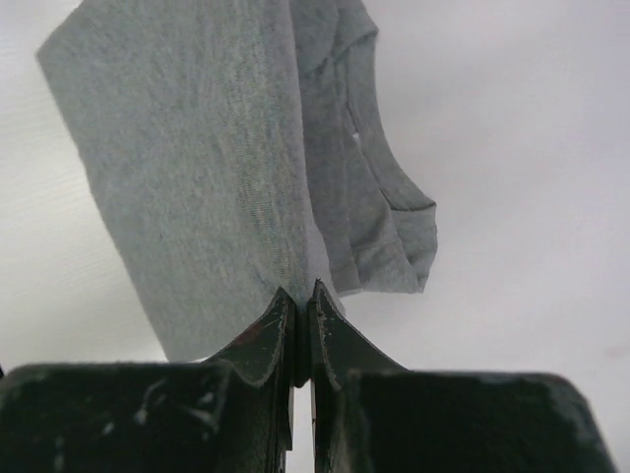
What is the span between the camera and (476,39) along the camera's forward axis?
33.2 centimetres

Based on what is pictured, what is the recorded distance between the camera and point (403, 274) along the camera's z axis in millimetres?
335

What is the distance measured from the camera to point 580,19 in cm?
35.2

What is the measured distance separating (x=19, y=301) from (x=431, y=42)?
0.383 m

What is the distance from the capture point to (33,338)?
0.933 ft

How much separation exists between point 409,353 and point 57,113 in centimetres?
34.0

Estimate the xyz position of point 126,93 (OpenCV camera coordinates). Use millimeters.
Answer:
(-121, -94, 245)

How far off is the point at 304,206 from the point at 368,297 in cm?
21.0

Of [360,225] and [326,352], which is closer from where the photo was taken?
[326,352]

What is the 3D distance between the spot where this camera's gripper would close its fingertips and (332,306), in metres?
0.033

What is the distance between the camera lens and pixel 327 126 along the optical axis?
311 millimetres

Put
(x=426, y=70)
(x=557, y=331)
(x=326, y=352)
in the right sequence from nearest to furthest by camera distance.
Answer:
(x=326, y=352)
(x=426, y=70)
(x=557, y=331)

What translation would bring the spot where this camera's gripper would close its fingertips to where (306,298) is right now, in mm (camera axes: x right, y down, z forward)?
(1, -1, -25)

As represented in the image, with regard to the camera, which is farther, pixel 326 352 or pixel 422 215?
pixel 422 215

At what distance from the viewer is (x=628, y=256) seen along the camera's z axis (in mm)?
386

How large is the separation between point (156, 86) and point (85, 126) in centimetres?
7.4

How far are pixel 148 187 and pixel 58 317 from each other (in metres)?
0.127

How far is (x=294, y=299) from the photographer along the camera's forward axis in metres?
0.124

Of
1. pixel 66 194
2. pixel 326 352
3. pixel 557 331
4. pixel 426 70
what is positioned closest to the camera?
pixel 326 352

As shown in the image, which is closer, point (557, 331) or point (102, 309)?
point (102, 309)

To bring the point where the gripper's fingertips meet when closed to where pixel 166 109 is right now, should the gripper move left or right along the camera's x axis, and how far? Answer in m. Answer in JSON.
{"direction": "left", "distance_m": 0.087}

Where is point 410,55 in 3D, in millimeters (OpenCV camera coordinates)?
(81, -155, 322)

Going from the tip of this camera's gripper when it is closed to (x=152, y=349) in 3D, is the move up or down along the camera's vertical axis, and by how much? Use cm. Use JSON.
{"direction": "down", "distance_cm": 6.6}

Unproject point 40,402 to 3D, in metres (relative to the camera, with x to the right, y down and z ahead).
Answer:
(-0.023, 0.013, 0.032)

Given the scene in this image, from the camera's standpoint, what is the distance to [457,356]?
1.168 feet

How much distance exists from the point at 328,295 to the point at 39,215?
0.255m

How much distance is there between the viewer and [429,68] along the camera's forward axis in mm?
326
